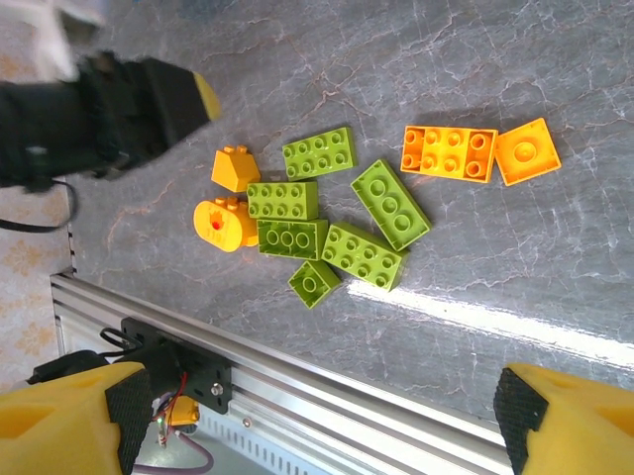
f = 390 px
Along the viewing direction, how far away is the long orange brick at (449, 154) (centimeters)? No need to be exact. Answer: The long orange brick at (449, 154) sits about 25 centimeters away.
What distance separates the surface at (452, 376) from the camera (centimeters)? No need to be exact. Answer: 30 centimeters, roughly.
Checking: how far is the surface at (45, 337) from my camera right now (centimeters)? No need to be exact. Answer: About 65 centimeters from the camera.
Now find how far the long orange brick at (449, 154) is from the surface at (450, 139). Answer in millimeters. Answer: Around 10 millimeters, point to point.
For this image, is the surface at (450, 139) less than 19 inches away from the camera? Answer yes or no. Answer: yes
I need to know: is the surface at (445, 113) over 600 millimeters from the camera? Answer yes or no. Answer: no
